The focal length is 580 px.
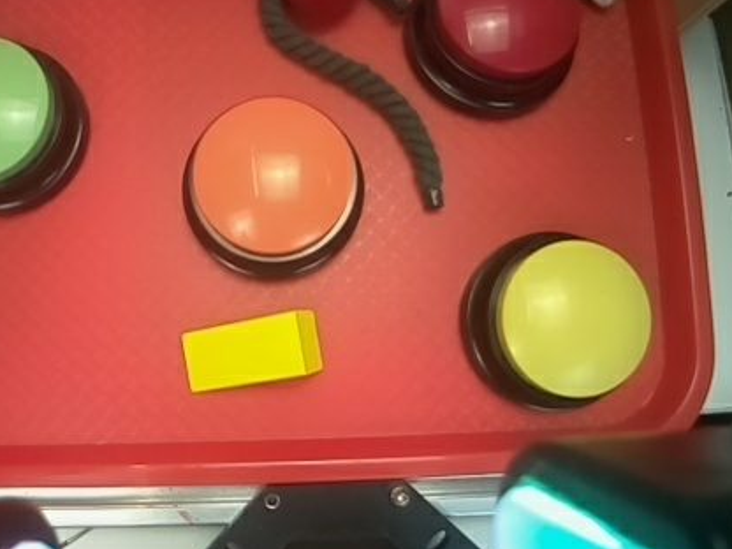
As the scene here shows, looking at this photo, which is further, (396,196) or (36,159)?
(396,196)

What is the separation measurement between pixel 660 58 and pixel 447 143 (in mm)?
124

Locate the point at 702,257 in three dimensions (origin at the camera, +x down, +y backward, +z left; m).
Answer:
(-0.009, -0.304, -0.168)

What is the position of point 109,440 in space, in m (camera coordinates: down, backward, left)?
(0.080, -0.264, 0.124)

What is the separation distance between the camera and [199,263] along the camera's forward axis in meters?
0.283

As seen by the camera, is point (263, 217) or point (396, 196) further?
point (396, 196)

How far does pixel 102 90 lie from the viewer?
0.290 m

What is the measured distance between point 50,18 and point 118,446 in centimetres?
22.6

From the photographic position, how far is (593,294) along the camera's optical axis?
26.8cm

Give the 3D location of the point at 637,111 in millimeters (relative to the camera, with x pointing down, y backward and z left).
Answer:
(-88, -334, -147)

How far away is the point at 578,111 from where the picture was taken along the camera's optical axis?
327 mm

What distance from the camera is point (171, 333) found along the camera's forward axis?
0.276 m

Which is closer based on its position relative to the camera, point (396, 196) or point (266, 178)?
point (266, 178)

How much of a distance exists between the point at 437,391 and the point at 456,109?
0.146 m

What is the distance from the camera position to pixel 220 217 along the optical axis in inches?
10.22

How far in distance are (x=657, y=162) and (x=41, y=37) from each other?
331 mm

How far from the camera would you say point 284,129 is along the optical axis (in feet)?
0.869

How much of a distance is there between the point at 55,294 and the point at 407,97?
20.6 cm

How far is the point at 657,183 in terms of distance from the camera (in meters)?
0.324

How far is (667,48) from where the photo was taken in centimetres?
32.4

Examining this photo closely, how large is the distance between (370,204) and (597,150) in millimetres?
126
